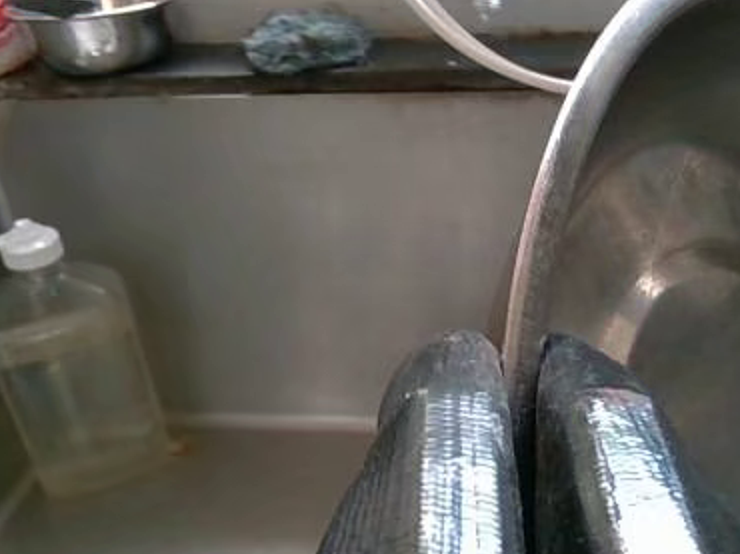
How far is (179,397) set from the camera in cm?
54.1

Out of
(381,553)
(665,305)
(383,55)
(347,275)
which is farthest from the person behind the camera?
(347,275)

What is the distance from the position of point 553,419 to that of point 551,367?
0.43 inches

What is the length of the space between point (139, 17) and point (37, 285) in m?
0.153

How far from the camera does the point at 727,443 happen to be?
17.0 cm

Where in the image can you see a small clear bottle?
(63, 365)

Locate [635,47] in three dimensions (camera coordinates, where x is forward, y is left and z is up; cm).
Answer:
(10.9, -3.8, 3.3)

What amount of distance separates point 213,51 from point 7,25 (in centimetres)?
11.3

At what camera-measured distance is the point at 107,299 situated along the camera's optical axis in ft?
1.500

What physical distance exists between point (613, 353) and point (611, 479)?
9.2 cm

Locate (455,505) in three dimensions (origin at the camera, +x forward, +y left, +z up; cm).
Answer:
(6.2, -0.7, -1.8)

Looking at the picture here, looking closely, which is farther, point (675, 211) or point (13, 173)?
point (13, 173)

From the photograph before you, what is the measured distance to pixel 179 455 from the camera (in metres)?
0.520

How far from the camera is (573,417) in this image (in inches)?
2.88

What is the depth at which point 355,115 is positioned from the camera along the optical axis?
421mm

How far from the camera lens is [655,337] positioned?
16.1cm

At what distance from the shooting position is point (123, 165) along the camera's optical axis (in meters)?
0.467

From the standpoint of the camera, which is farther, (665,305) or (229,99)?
(229,99)
